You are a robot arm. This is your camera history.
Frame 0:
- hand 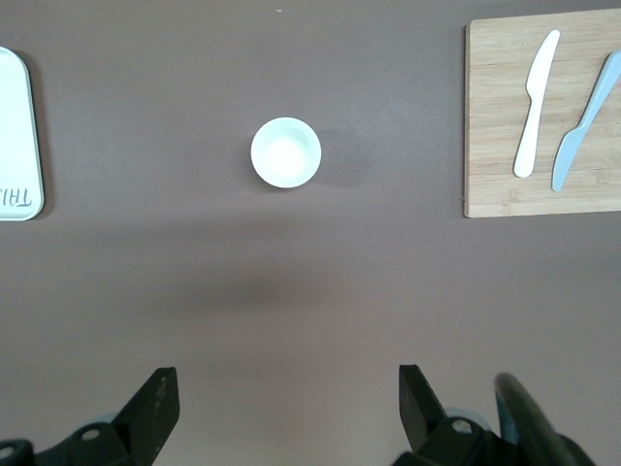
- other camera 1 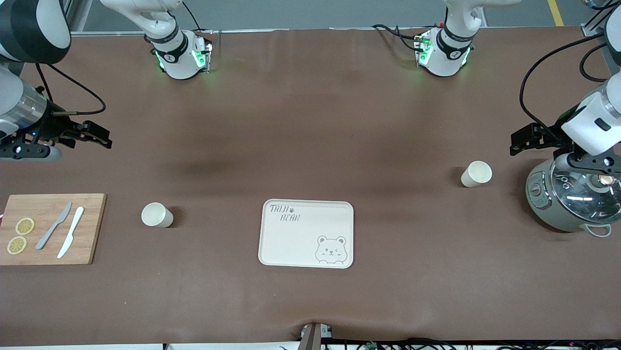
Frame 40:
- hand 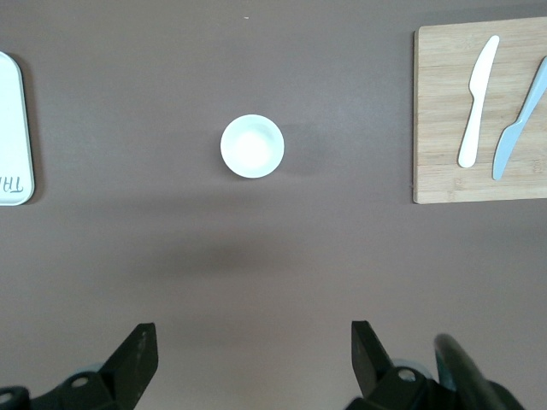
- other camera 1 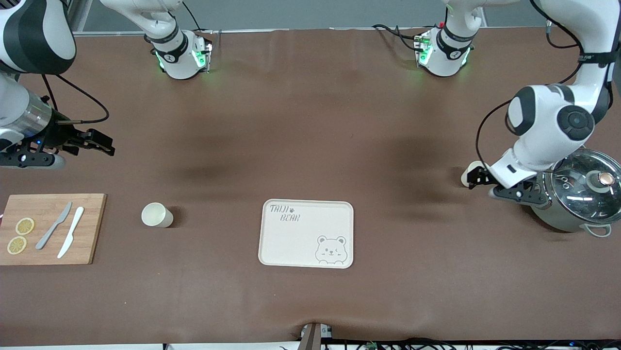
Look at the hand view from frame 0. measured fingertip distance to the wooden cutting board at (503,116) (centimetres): 43.8
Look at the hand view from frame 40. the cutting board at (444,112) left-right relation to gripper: right
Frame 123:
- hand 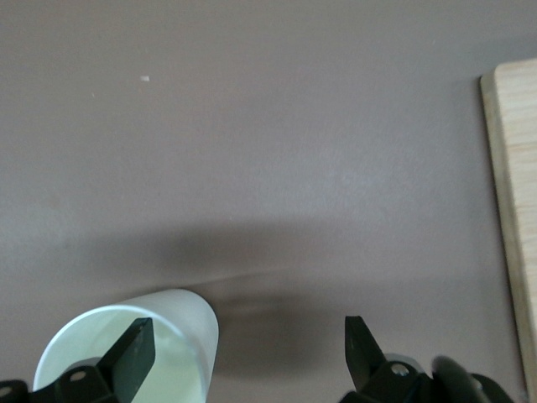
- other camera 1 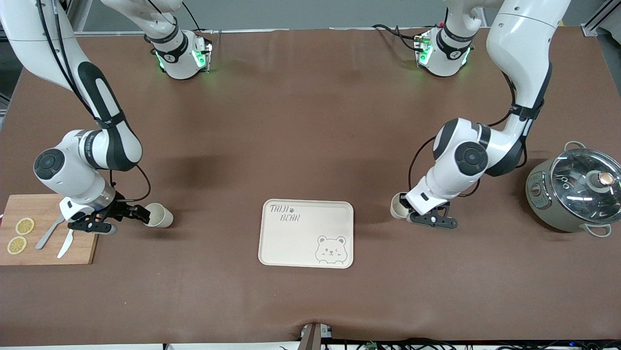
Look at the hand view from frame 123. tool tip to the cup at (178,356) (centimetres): 8.3
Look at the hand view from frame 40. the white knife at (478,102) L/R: right
